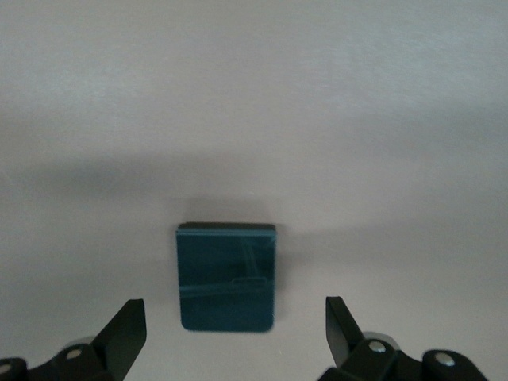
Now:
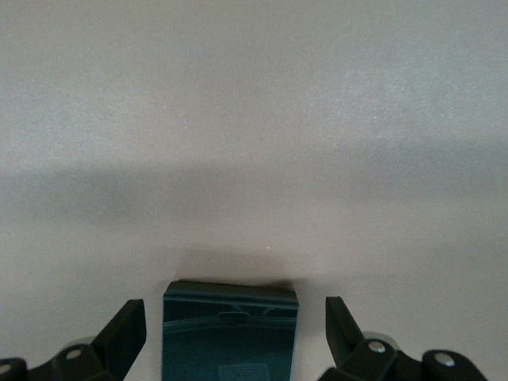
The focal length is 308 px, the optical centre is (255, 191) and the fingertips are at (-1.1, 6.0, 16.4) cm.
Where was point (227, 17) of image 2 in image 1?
[212, 16]
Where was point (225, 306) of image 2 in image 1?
[223, 237]
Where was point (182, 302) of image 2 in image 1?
[191, 236]
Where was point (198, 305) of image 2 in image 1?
[202, 238]
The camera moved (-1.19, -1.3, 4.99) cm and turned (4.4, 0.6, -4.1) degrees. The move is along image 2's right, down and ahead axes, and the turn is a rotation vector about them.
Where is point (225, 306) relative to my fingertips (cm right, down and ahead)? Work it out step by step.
In image 1: (223, 237)
Lens distortion: small
Corrected for the turn = (223, 237) rotated by (-4.4, -0.6, 4.1) degrees = (215, 259)
Parallax in y = 259 - 306 = -47 px
Pixels from centre = 259 - 191 = 68 px
Depth = (focal length · move down - pixels from centre · move ahead) / parallax = (308 · (-1.3) - 68 · 4.99) / (-47) = (-400.4 - 339.32) / (-47) = -739.72 / (-47) = 15.7 cm
Right of the camera = (x - centre x) · depth / focal length = (225 - 255) · 15.7 / 308 = -1.5 cm
Down from the camera = (y - centre y) · depth / focal length = (306 - 191) · 15.7 / 308 = 5.9 cm
Offset = (right, down, depth) - fingertips = (-1.5, 5.9, 15.7) - (-1.1, 6.0, 16.4) = (-0.4, -0.1, -0.7) cm
Between the fingers? yes
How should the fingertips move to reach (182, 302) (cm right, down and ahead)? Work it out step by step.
In image 1: (191, 236)
Lens distortion: small
Corrected for the turn = (191, 236) rotated by (-4.4, -0.6, 4.1) degrees = (183, 256)
Parallax in y = 256 - 302 = -46 px
Pixels from centre = 256 - 191 = 65 px
Depth = (focal length · move down - pixels from centre · move ahead) / parallax = (308 · (-1.3) - 65 · 4.99) / (-46) = (-400.4 - 324.35) / (-46) = -724.75 / (-46) = 15.8 cm
Right of the camera = (x - centre x) · depth / focal length = (182 - 255) · 15.8 / 308 = -3.7 cm
Down from the camera = (y - centre y) · depth / focal length = (302 - 191) · 15.8 / 308 = 5.7 cm
Offset = (right, down, depth) - fingertips = (-3.7, 5.7, 15.8) - (-1.1, 6.0, 16.4) = (-2.6, -0.3, -0.6) cm
Between the fingers? maybe
